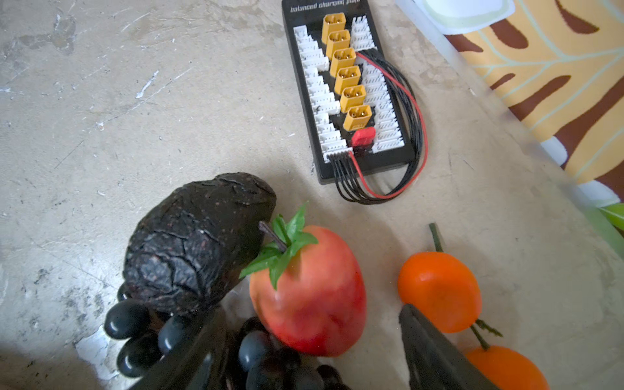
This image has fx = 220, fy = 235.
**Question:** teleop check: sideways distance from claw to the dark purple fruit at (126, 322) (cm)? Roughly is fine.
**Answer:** Left 10 cm

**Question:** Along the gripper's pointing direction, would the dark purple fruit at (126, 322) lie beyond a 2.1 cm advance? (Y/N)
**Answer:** N

